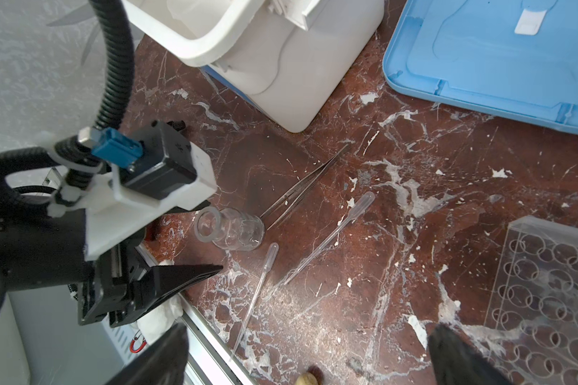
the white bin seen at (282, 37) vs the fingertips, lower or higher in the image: higher
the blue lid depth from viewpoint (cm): 23.1
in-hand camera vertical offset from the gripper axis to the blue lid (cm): 9.8 up
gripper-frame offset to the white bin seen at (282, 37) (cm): 1.5 left / 10.7 up / 16.4 forward
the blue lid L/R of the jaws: right
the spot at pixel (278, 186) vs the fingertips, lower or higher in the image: higher
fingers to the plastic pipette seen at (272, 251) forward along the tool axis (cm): 17.8
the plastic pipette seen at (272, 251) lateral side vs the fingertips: left
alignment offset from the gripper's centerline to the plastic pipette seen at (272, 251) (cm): 3.7 left / 10.3 down
